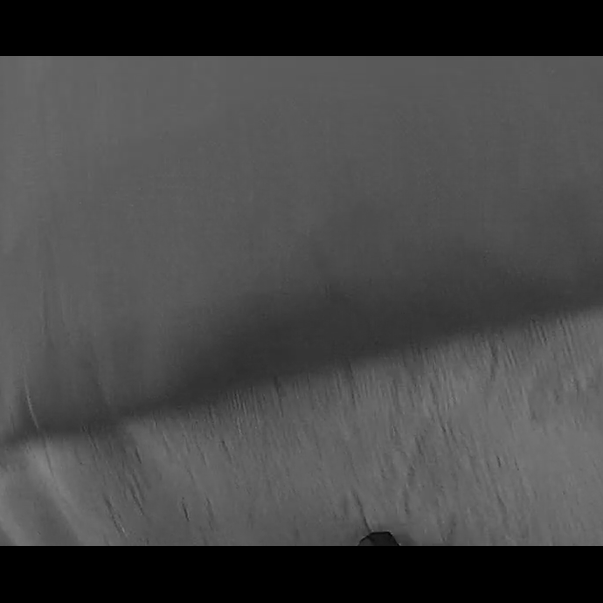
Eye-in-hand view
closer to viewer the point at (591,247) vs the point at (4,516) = the point at (591,247)
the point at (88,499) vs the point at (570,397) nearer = the point at (570,397)
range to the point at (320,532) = 125 millimetres
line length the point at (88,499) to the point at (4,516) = 55 millimetres
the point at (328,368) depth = 126 millimetres
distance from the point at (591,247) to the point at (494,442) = 45 millimetres
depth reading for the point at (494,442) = 107 millimetres
